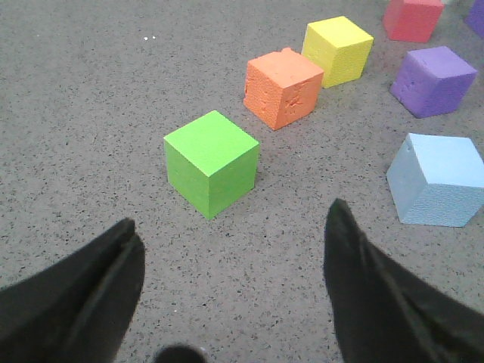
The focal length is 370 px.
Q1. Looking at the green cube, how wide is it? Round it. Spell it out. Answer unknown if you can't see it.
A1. nine centimetres

